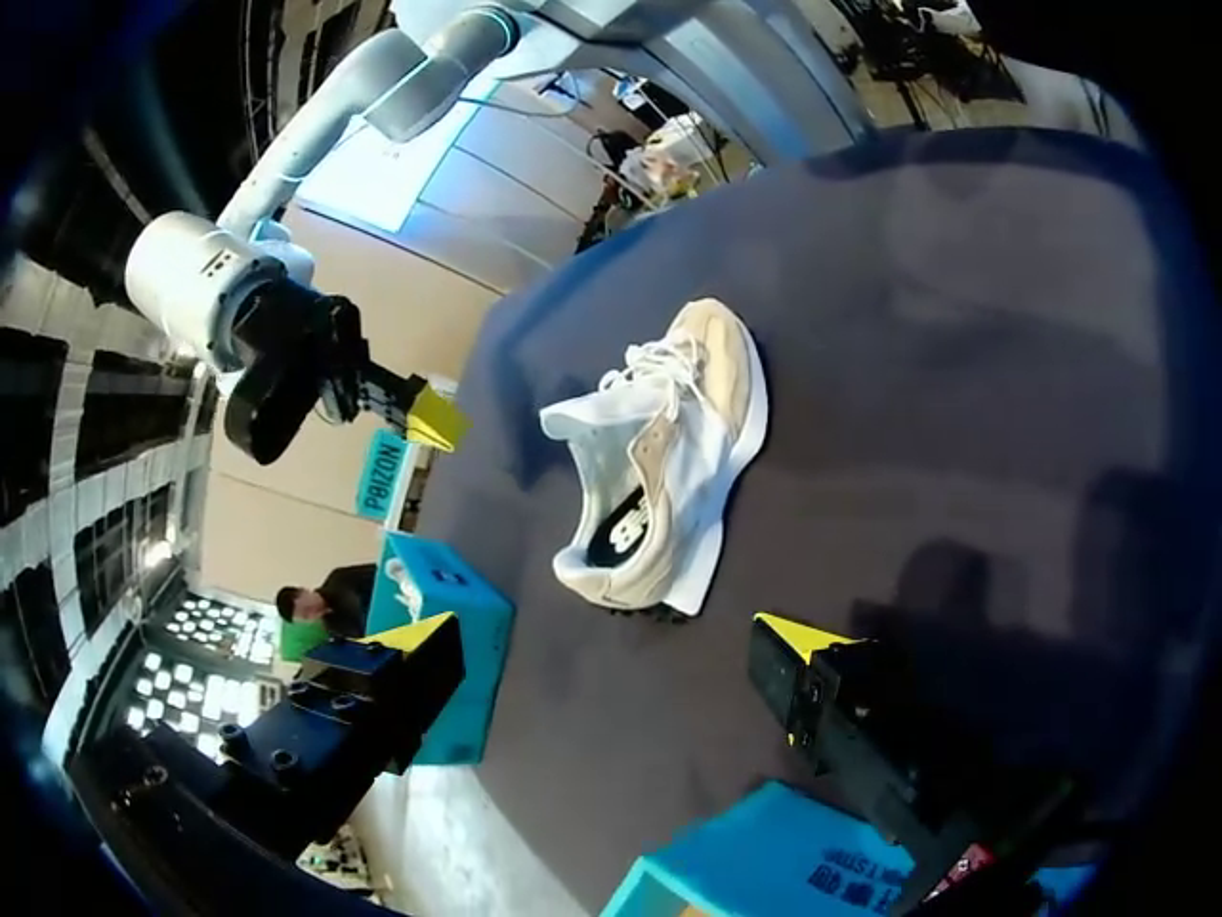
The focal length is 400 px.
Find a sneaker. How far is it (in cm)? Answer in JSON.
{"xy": [659, 461], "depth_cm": 27.4}
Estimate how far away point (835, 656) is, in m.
0.07
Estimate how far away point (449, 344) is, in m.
2.13
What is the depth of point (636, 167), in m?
1.95
